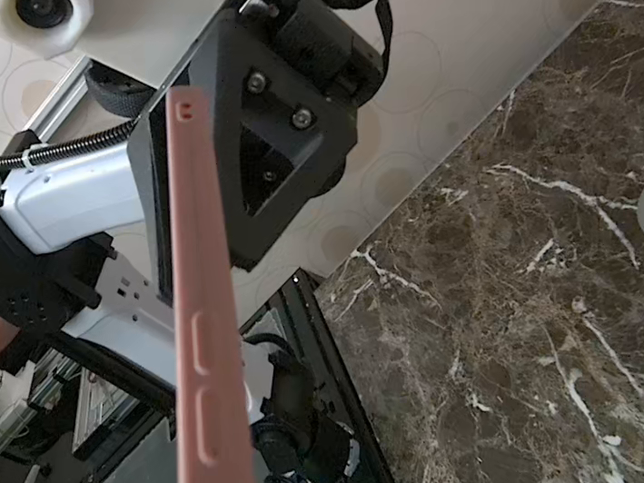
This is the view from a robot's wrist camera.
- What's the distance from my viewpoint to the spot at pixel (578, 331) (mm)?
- Around 585 millimetres
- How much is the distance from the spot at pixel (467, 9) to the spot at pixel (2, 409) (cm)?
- Around 128.6 centimetres
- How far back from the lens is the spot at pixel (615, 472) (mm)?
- Around 506 millimetres
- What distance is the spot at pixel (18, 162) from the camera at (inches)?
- Around 15.8 inches
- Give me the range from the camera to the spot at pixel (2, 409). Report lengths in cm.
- Around 138.2 centimetres
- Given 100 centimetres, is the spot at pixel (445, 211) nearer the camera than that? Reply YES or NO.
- YES
